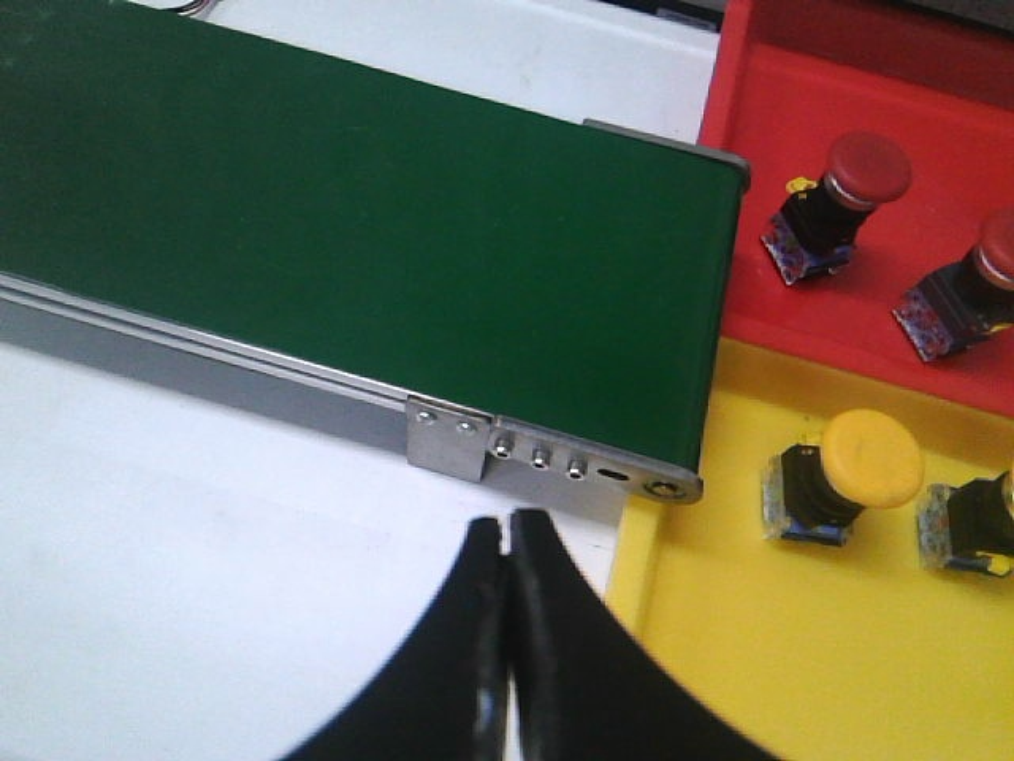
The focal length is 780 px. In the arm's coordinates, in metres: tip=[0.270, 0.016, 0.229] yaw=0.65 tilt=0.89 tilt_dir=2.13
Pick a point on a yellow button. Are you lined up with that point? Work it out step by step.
Yellow button: at (872, 458)
Where the gripper would land, going straight down: (458, 728)
Offset right in the image ≈ 0.145 m
Offset up in the image ≈ 0.080 m
Image right, in the arm's axes = (cos(yaw), sin(yaw)) = (cos(0.65), sin(0.65)) = (0.796, 0.605)
Image up, in the arm's axes = (-sin(yaw), cos(yaw)) = (-0.605, 0.796)
Move = offset right · image right + offset up · image up = 0.145 · (0.796, 0.605) + 0.080 · (-0.605, 0.796) = (0.067, 0.151) m
Target = tip + move = (0.270, 0.016) + (0.067, 0.151) = (0.337, 0.167) m
Distance to move = √(0.067² + 0.151²) = 0.165 m
Lined up (within 0.02 m)? 0.165 ≥ 0.02, so no
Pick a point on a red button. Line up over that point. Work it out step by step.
Red button: at (867, 165)
Where the gripper would land, going straight down: (458, 728)
Offset right in the image ≈ 0.171 m
Offset up in the image ≈ 0.215 m
Image right, in the arm's axes = (cos(yaw), sin(yaw)) = (cos(0.65), sin(0.65)) = (0.796, 0.605)
Image up, in the arm's axes = (-sin(yaw), cos(yaw)) = (-0.605, 0.796)
Move = offset right · image right + offset up · image up = 0.171 · (0.796, 0.605) + 0.215 · (-0.605, 0.796) = (0.006, 0.275) m
Target = tip + move = (0.270, 0.016) + (0.006, 0.275) = (0.276, 0.291) m
Distance to move = √(0.006² + 0.275²) = 0.275 m
Lined up before the move (within 0.02 m)? 0.275 ≥ 0.02, so no
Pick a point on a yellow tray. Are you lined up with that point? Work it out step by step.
Yellow tray: at (850, 650)
Where the gripper would land, going straight down: (458, 728)
Offset right in the image ≈ 0.161 m
Offset up in the image ≈ 0.028 m
Image right, in the arm's axes = (cos(yaw), sin(yaw)) = (cos(0.65), sin(0.65)) = (0.796, 0.605)
Image up, in the arm's axes = (-sin(yaw), cos(yaw)) = (-0.605, 0.796)
Move = offset right · image right + offset up · image up = 0.161 · (0.796, 0.605) + 0.028 · (-0.605, 0.796) = (0.111, 0.120) m
Target = tip + move = (0.270, 0.016) + (0.111, 0.120) = (0.381, 0.136) m
Distance to move = √(0.111² + 0.120²) = 0.163 m
Lined up (within 0.02 m)? 0.163 ≥ 0.02, so no
